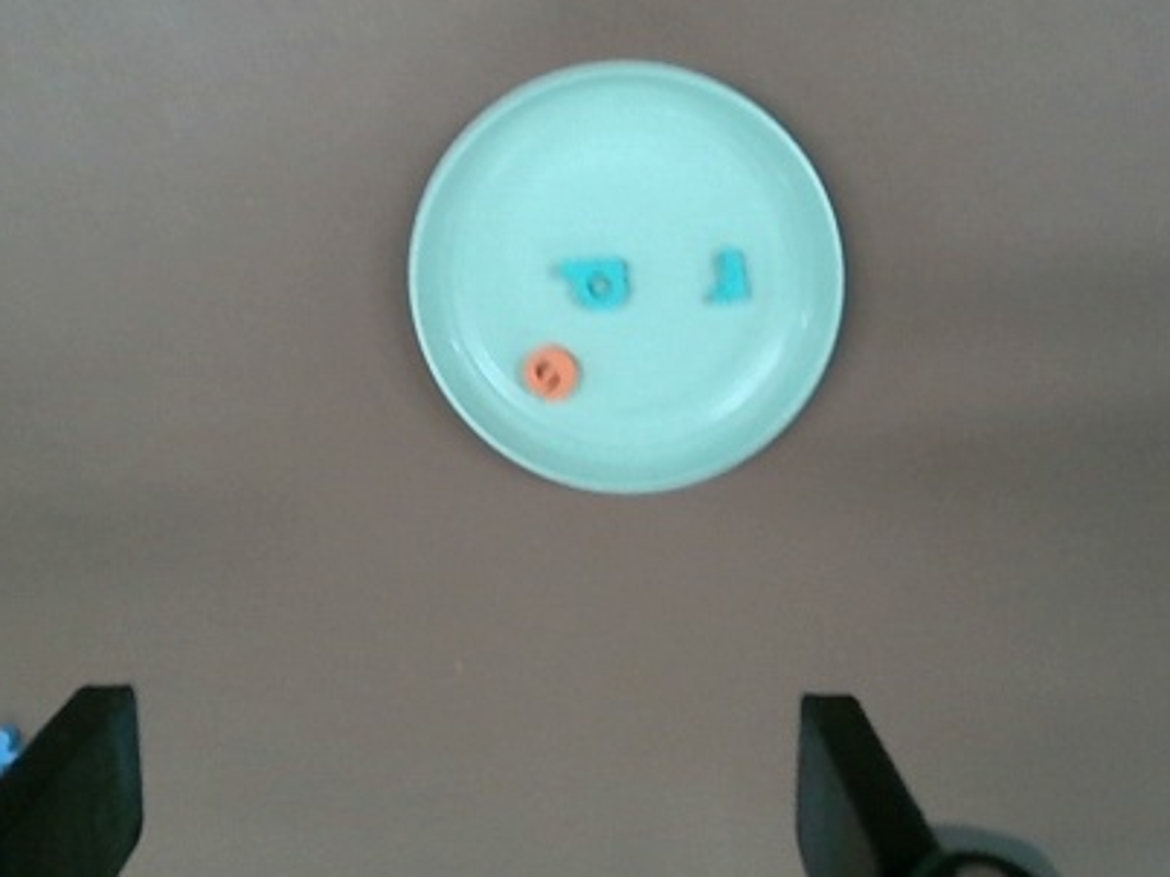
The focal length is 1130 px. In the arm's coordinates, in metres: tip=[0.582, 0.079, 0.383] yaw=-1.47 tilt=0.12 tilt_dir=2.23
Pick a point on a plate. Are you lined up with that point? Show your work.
Plate: at (625, 248)
Where the gripper would land: (600, 294)
Error right in the picture ≈ 0.012 m
Error up in the picture ≈ 0.022 m
Picture right, in the arm's axes = (cos(yaw), sin(yaw)) = (cos(-1.47), sin(-1.47)) = (0.101, -0.995)
Picture up, in the arm's axes = (-sin(yaw), cos(yaw)) = (0.995, 0.101)
Move = error right · picture right + error up · picture up = 0.012 · (0.101, -0.995) + 0.022 · (0.995, 0.101) = (0.023, -0.010) m
Target = tip + move = (0.582, 0.079) + (0.023, -0.010) = (0.605, 0.069) m
Length of the move = √(0.023² + (-0.010)²) = 0.025 m
Lined up (within 0.02 m)? 0.025 ≥ 0.02, so no
